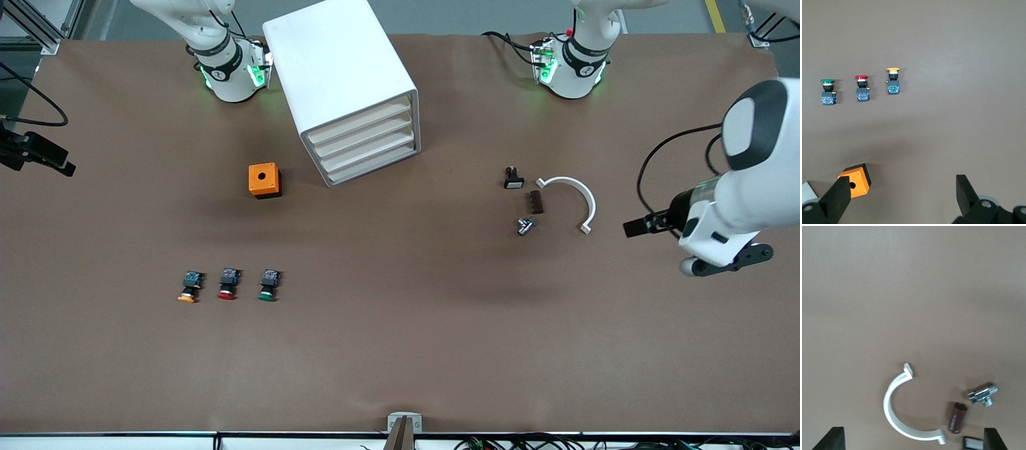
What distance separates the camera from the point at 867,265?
43.5 cm

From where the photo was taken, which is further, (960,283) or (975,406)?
(975,406)

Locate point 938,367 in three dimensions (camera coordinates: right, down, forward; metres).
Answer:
(0.051, 0.059, 0.474)

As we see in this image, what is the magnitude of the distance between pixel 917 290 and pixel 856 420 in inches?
12.74

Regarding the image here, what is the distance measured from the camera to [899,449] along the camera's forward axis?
0.546 m

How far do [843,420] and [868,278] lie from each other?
325 mm

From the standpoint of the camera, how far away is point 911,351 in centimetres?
47.2

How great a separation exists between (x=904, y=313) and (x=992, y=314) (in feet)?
0.540

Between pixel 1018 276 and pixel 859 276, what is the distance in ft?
0.932

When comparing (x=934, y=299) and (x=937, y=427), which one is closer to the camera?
(x=934, y=299)

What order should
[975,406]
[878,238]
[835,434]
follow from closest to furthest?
[835,434], [878,238], [975,406]

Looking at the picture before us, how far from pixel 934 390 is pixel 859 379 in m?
0.161

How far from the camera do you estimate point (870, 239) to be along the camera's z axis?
16.61 inches

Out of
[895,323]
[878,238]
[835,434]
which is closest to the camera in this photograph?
[835,434]

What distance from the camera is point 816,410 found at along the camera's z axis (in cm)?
54.2

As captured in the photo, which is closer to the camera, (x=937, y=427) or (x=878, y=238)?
(x=878, y=238)

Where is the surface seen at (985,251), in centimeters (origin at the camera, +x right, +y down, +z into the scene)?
(12.3, -14.7, 40.3)

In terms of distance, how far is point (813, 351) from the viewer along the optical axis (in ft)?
1.637

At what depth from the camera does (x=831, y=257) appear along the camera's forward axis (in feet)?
1.440

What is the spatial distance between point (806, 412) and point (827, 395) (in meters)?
0.075

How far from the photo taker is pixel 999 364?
0.456 m

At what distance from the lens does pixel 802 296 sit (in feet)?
1.532

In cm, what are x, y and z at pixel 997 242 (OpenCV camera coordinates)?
(14.2, -16.1, 39.6)
